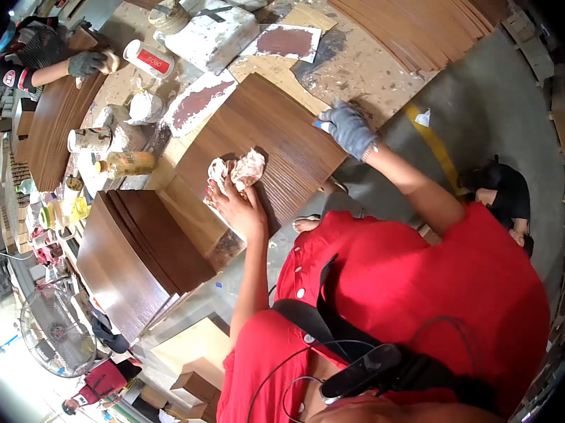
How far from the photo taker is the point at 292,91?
47.5cm

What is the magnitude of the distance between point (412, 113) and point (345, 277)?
1.547m

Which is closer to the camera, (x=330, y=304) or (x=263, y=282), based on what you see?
(x=330, y=304)

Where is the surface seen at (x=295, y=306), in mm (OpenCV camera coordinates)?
(16, 115, 245)

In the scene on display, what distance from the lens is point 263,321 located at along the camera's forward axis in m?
0.252

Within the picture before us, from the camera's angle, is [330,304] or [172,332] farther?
[172,332]

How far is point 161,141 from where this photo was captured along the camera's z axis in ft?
1.814

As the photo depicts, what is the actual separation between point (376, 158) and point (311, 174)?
0.167 m

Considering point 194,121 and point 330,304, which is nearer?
point 330,304

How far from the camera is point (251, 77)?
468 millimetres

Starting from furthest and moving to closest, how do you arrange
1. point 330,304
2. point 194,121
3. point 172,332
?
1. point 172,332
2. point 194,121
3. point 330,304

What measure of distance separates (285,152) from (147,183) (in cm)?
44.4

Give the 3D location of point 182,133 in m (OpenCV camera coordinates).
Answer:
(-0.276, -0.220, 0.533)

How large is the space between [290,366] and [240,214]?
1.146 ft

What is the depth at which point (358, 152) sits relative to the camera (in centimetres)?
35.8

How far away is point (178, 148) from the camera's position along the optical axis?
0.544 meters

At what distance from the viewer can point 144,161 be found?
515 millimetres

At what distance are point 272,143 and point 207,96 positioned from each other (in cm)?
24.1

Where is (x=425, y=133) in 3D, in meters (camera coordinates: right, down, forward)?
(1.025, -0.555, 1.232)

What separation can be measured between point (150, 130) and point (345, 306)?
2.254 feet

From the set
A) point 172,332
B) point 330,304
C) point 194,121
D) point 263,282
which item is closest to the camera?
point 330,304

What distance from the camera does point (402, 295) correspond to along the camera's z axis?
15.7cm

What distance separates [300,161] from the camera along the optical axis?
0.485 meters
